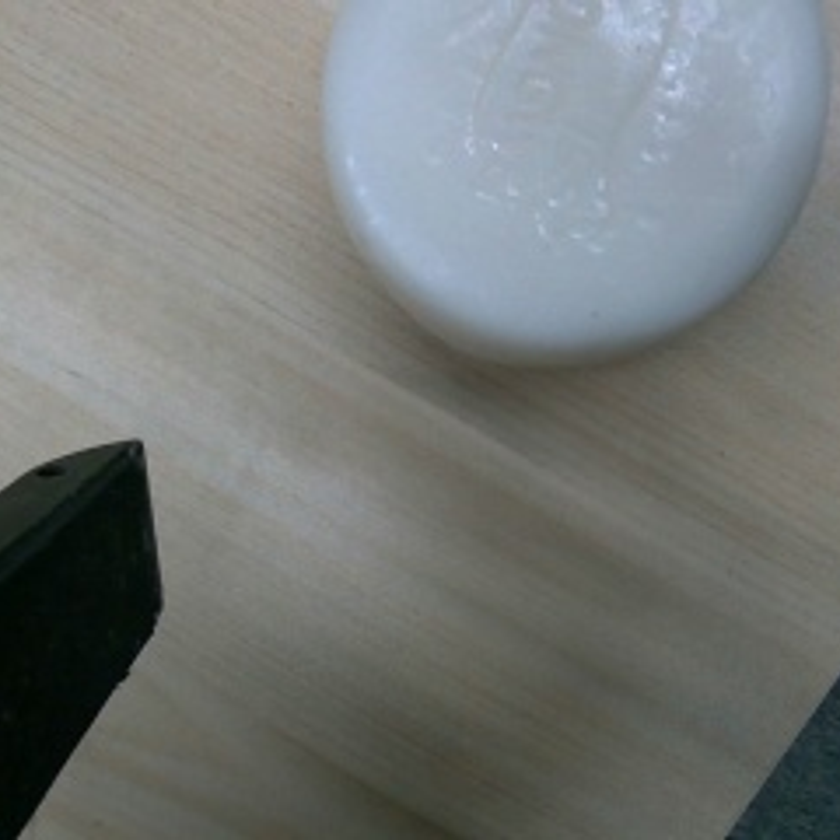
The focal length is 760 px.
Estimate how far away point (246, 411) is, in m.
0.14
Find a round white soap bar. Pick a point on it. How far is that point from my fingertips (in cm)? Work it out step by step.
Where the fingertips would meet: pixel (516, 478), depth ≈ 11.2 cm
Round white soap bar: pixel (575, 138), depth ≈ 9.0 cm
Ahead = object depth - fingertip depth = 9.0 - 11.2 = -2.2 cm
Right of the fingertips ≈ 0.5 cm
Down from the fingertips ≈ -4.2 cm
Distance = √(ahead² + right² + down²) = √((-2.2)² + 0.5² + (-4.2)²) = 4.8 cm
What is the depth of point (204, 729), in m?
0.15
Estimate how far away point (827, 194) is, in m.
0.12
